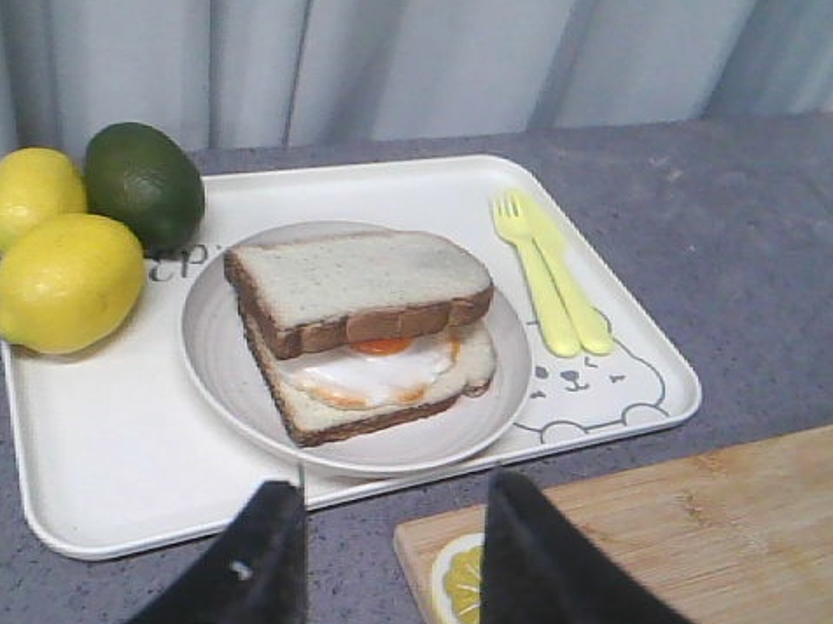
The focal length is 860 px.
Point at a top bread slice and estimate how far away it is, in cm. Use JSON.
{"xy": [322, 292], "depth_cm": 45.7}
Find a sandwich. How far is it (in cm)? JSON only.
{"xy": [368, 339], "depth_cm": 46.6}
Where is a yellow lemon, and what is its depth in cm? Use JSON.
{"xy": [65, 287], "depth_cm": 42.6}
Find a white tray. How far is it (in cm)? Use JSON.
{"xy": [132, 467], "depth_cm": 41.9}
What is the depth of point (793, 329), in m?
0.59
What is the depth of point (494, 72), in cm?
70.7
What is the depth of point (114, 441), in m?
0.43
